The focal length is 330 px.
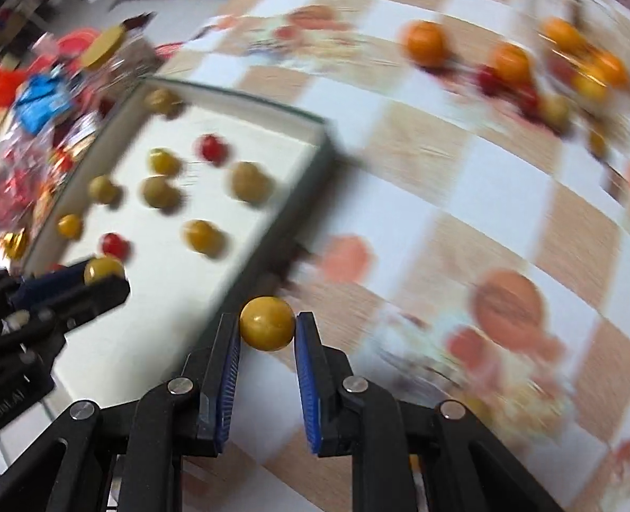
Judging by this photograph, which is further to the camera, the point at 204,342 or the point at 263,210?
the point at 263,210

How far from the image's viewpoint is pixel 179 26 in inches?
48.79

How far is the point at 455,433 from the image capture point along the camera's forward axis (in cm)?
6.1

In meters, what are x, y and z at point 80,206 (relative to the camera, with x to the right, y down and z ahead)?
(-0.223, -0.046, 0.250)

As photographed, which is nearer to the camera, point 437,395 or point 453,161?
point 437,395

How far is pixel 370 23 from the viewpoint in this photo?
239mm

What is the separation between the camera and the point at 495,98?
0.635 ft

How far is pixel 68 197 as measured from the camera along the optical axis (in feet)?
0.776

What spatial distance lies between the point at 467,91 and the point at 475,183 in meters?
0.078

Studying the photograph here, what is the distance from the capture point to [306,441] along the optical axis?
169 mm

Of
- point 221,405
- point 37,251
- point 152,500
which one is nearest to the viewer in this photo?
point 152,500

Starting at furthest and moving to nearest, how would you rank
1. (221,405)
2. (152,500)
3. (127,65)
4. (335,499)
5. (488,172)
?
(127,65) > (488,172) > (335,499) > (221,405) > (152,500)

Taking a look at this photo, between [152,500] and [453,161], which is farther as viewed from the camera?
[453,161]

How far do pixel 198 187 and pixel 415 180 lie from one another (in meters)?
0.153

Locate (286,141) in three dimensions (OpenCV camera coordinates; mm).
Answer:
(-19, -82, 222)

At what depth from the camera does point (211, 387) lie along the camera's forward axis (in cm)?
7.5

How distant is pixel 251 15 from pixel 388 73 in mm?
186

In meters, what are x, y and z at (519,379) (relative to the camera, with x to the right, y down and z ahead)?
(0.119, 0.070, 0.150)

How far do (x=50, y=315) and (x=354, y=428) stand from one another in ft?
0.417

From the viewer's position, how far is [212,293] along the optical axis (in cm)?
20.0

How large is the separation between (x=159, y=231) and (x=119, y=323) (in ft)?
0.255

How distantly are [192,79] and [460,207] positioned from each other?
0.269 metres

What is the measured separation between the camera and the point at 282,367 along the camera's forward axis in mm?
184
